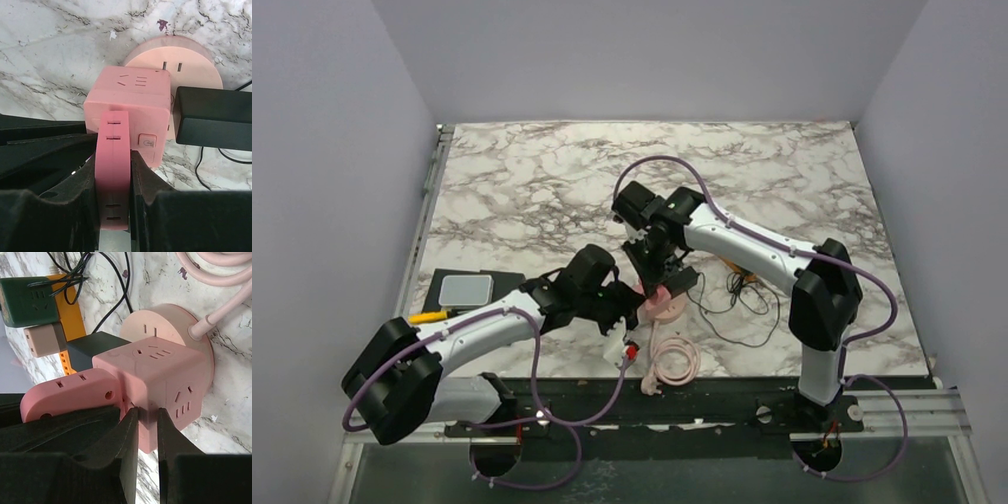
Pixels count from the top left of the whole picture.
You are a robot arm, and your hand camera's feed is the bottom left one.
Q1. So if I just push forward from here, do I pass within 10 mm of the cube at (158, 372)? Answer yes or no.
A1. No

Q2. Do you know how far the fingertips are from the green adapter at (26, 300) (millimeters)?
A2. 238 mm

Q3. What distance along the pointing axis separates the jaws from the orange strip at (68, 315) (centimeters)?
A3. 20.2 cm

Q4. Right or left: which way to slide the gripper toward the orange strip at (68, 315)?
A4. Left

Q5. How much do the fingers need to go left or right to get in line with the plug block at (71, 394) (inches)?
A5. 1.6 in left

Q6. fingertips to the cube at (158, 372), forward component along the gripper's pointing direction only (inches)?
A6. 0.7 in

